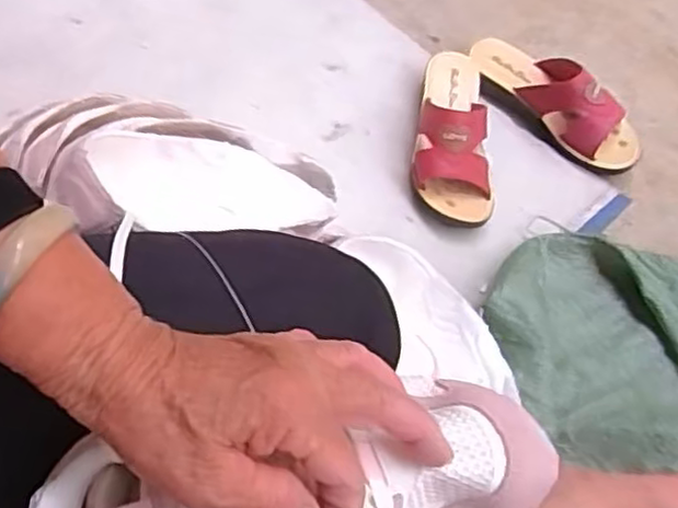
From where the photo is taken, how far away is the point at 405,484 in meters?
0.313

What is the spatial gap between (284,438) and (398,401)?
2.29 inches

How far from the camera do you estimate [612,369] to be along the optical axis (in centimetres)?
78.1

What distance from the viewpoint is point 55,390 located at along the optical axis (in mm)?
251

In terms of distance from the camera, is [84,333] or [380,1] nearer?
[84,333]

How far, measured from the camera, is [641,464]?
0.715 metres

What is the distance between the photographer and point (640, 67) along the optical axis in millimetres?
971

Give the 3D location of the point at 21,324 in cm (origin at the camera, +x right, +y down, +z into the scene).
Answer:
(-11.0, 2.5, 24.3)

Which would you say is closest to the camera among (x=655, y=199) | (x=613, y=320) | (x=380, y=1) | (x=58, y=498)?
(x=58, y=498)

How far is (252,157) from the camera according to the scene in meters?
0.589

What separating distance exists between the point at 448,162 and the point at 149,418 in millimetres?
622

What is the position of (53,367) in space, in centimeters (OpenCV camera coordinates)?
(-10.0, 4.0, 24.7)

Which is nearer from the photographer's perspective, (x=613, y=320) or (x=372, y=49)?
(x=613, y=320)

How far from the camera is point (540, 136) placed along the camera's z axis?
0.897 meters

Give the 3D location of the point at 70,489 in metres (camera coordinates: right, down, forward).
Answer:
(-0.117, 0.103, 0.311)

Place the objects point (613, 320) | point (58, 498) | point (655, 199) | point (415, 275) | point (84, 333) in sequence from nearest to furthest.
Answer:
point (84, 333) < point (58, 498) < point (415, 275) < point (613, 320) < point (655, 199)

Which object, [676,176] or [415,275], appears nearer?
[415,275]

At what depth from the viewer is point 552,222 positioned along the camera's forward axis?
850 millimetres

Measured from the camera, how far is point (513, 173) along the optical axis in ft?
2.865

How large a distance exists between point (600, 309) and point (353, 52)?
421 mm

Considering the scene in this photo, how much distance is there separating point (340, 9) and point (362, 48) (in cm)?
7.4

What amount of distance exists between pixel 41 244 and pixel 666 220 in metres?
0.783

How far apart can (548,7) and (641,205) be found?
1.040ft
